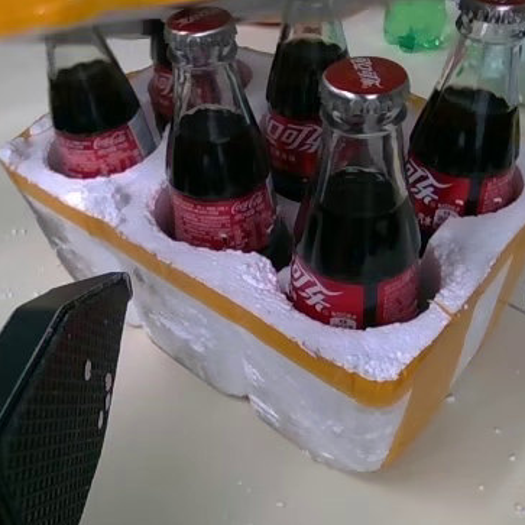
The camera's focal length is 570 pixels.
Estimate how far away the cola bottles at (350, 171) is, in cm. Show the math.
True span ≈ 9.5 cm
Edges: (350, 58), (350, 329)
Apparent span = 329 − 58 = 271 px
Distance from the camera = focal length × true span / apparent span = 570 × 9.5 / 271 = 20.0 cm
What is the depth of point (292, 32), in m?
0.27
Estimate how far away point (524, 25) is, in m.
0.21
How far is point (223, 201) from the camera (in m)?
0.24
